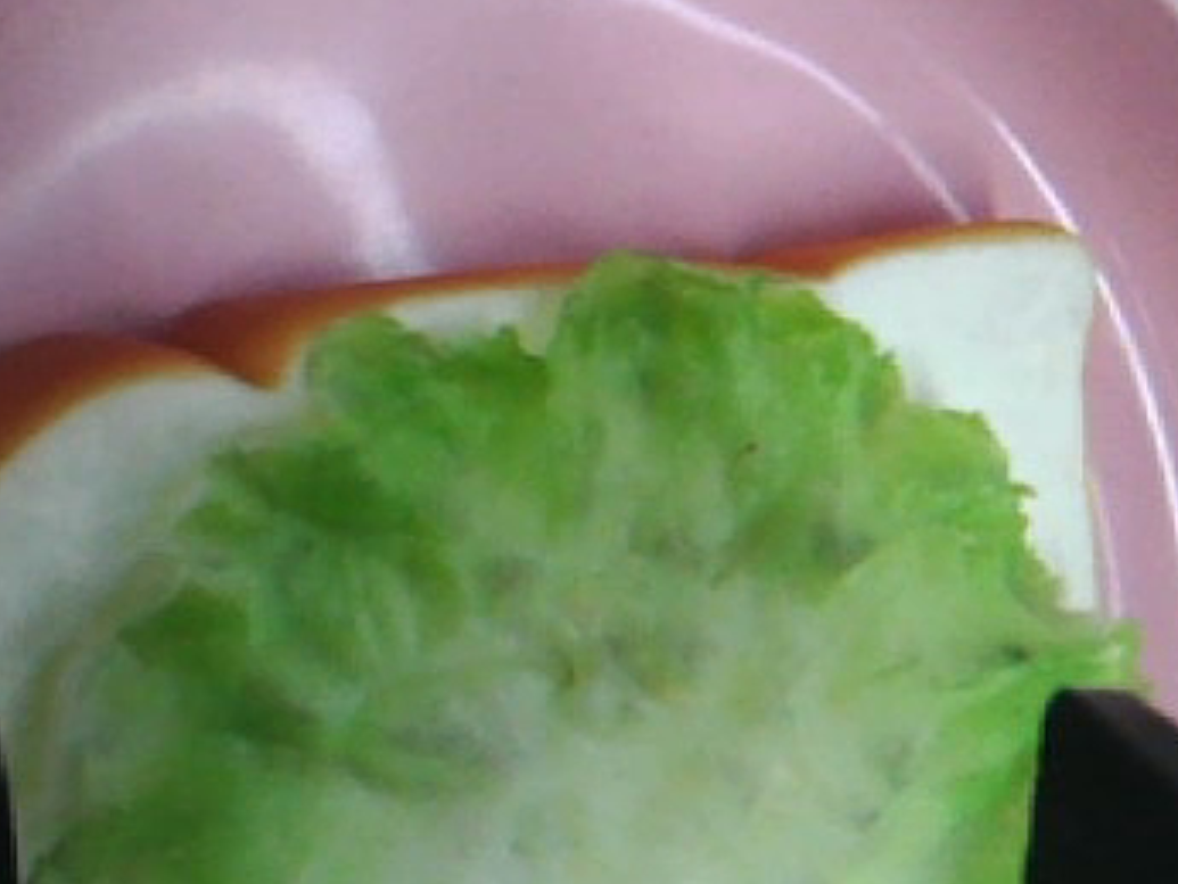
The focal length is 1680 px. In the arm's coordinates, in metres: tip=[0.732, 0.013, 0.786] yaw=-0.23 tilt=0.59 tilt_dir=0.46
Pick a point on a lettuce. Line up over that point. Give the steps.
Lettuce: pixel (554, 831)
Spot straight below the gripper: (357, 744)
Error right in the image ≈ 0.020 m
Error up in the image ≈ -0.010 m
Image right, in the arm's axes = (cos(yaw), sin(yaw)) = (cos(-0.23), sin(-0.23)) = (0.974, -0.228)
Image up, in the arm's axes = (-sin(yaw), cos(yaw)) = (0.228, 0.974)
Move = error right × image right + error up × image up = 0.020 × (0.974, -0.228) + (-0.010) × (0.228, 0.974) = (0.017, -0.014) m
New position = tip + move = (0.732, 0.013) + (0.017, -0.014) = (0.749, -0.001) m
Length of the move = √(0.017² + (-0.014)²) = 0.022 m
Already lined up (within 0.02 m)? 0.022 ≥ 0.02, so no
